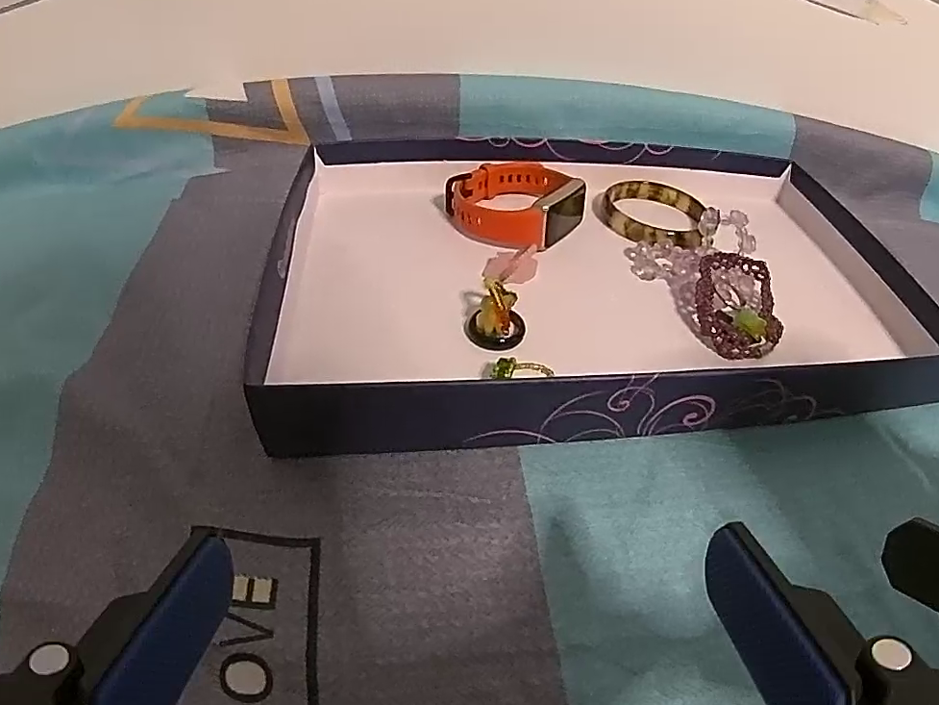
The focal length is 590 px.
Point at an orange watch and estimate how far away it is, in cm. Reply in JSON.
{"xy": [555, 212], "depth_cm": 26.4}
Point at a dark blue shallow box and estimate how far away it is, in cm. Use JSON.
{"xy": [353, 415], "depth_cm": 17.3}
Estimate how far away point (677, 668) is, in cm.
13.7
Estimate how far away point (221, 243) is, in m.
0.271
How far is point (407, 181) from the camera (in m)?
0.309
